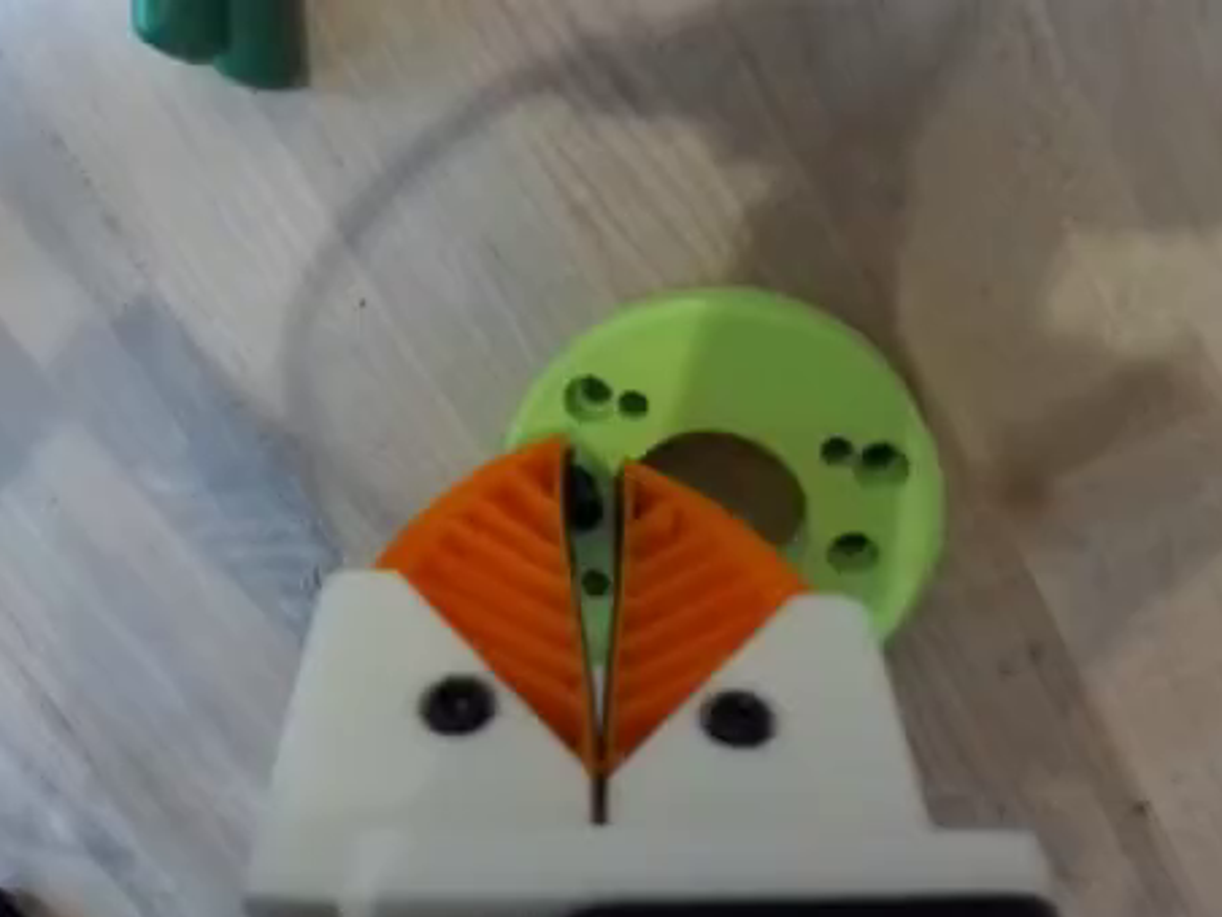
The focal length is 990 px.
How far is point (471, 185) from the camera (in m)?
0.20
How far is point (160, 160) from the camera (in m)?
0.21
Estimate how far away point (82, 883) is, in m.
0.30
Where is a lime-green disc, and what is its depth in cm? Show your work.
Location: (736, 463)
Opposite edges: (583, 337), (942, 519)
Apparent size = sqrt((942 - 583)**2 + (519 - 337)**2) = 402 px
Actual size ~ 7.7 cm
Distance from the camera = focal length * actual size / apparent size = 990 * 7.7 / 402 = 19.0 cm
